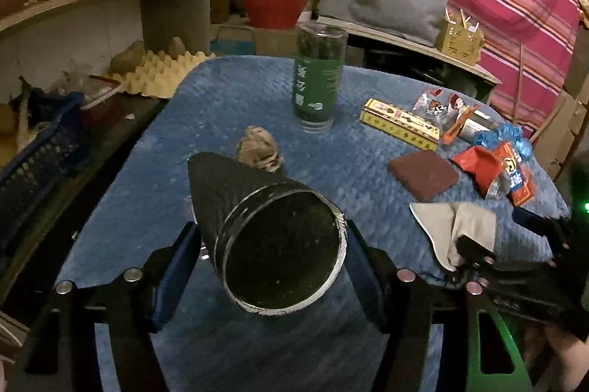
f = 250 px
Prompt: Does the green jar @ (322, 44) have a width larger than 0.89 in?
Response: yes

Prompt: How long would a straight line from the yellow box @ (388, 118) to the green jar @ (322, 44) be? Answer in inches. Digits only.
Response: 5.8

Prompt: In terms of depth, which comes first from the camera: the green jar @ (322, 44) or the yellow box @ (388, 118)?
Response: green jar

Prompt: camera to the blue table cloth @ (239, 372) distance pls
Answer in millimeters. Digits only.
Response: 116

